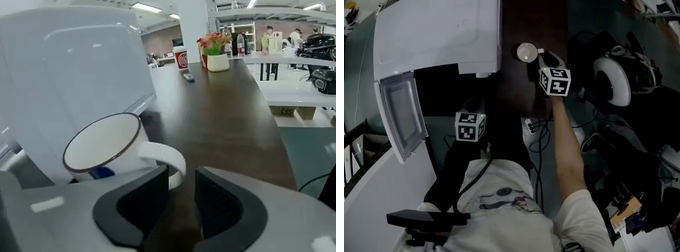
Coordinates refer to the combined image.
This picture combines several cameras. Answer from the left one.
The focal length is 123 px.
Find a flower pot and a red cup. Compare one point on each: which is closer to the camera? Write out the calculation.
Flower pot: at (216, 59), depth ≈ 53.8 cm
Red cup: at (179, 56), depth ≈ 67.9 cm
Compare the depths: 53.8 < 67.9
Closer: flower pot
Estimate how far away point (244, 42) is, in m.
0.944
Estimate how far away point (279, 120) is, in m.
1.308
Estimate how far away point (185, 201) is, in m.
0.116
